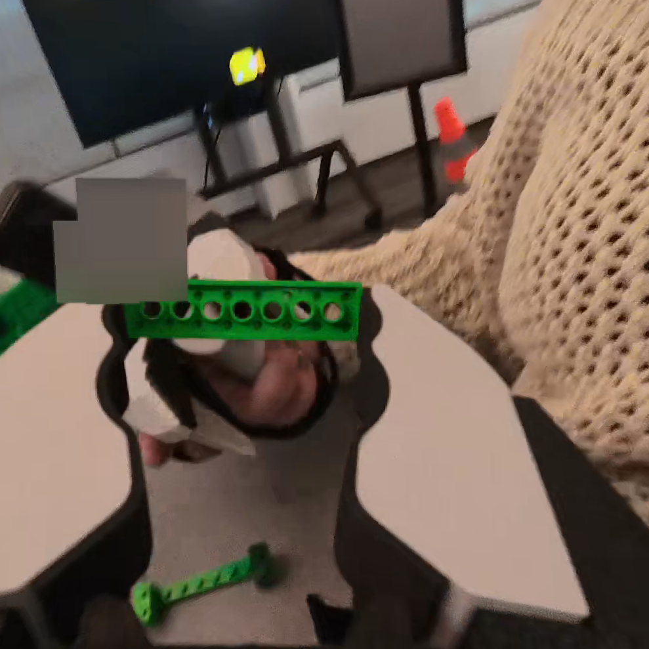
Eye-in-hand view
1. What is the distance between the camera and the spot at [200, 104]?
1: 2692 millimeters
2: 4786 millimeters
1: 2692 millimeters
2. What's the z-distance of the spot at [396, 472] from the camera?
1: 47 millimeters
2: 79 millimeters
2: 79 millimeters
3. In this picture, how far from the camera is the spot at [319, 197]?
1: 1601 millimeters
2: 730 millimeters
3: 3511 millimeters
4: 7696 millimeters
3: 3511 millimeters
4. Quick one: depth of the spot at [245, 272]?
1: 323 millimeters
2: 1145 millimeters
3: 172 millimeters
4: 609 millimeters
3: 172 millimeters
5. Along the viewing direction, how far away is the spot at [247, 190]?
1: 4175 millimeters
2: 2080 millimeters
1: 4175 millimeters
6. What's the camera depth reading for the spot at [218, 225]?
1: 126 millimeters
2: 212 millimeters
3: 359 millimeters
2: 212 millimeters
